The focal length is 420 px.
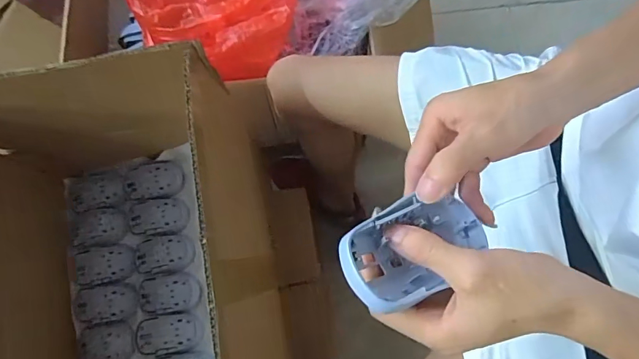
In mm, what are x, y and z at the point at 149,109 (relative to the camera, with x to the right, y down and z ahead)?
(-229, -94, 576)

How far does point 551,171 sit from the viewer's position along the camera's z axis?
412mm

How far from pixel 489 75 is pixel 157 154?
540 mm

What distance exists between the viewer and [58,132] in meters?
0.59

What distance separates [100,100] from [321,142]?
0.32 meters

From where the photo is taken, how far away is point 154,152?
0.72 metres

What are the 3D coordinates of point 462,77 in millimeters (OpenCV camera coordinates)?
(167, -119, 484)

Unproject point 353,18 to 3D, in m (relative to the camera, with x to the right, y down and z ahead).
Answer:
(0.055, -0.258, 0.670)

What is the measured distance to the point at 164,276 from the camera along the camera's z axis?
68.7 centimetres

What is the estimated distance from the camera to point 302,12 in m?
0.70

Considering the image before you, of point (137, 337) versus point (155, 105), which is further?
point (137, 337)

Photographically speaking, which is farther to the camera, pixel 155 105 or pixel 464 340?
pixel 155 105

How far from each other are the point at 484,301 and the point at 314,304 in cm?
67.2

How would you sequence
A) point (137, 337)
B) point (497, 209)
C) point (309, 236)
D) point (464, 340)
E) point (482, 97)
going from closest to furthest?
point (464, 340), point (482, 97), point (497, 209), point (137, 337), point (309, 236)

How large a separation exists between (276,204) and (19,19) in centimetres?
61.3

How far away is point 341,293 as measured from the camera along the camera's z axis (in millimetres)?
912

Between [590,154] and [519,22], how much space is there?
35.58 inches

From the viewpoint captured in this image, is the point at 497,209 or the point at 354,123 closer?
the point at 497,209

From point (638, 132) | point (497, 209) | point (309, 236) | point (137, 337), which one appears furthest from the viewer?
point (309, 236)

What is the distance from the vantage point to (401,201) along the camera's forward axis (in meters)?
0.28

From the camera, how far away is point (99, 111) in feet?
1.83

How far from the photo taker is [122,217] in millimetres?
719
